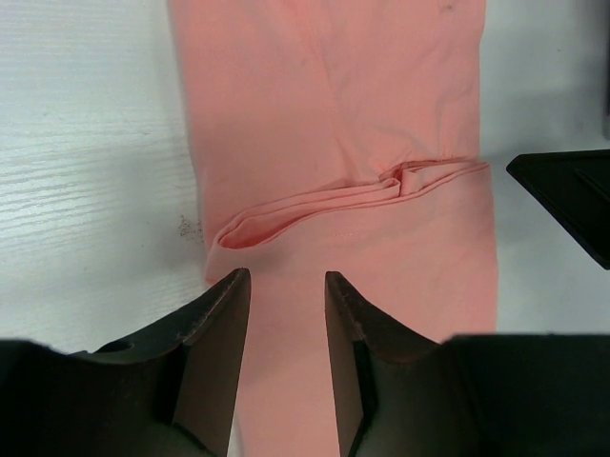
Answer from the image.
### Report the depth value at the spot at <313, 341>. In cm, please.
approx. 24.6 centimetres

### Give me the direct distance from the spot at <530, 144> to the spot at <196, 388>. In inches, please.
approx. 13.4 inches

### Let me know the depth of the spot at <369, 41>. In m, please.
approx. 0.226 metres

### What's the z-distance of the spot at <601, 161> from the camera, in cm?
approx. 20.0 centimetres

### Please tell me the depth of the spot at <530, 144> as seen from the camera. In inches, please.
approx. 12.4 inches

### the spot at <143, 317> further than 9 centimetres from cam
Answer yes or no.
yes

